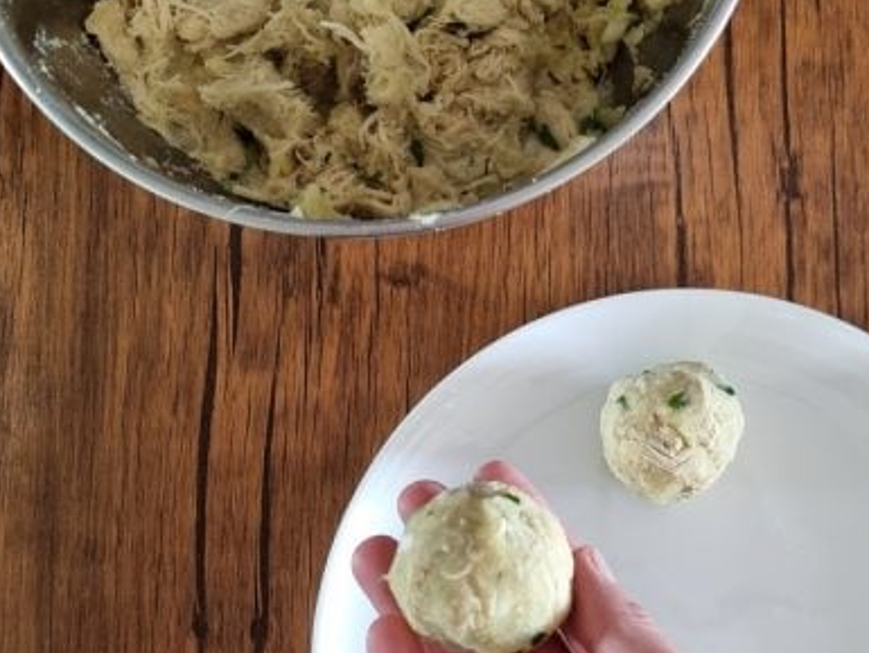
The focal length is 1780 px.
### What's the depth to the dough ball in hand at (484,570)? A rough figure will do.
about 451 mm

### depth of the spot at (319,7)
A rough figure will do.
about 505 mm

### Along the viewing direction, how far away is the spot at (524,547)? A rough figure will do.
about 456 mm

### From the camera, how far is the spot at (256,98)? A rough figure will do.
about 498 mm

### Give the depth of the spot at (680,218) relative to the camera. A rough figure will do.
about 533 mm

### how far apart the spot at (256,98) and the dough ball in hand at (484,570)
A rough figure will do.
about 152 mm

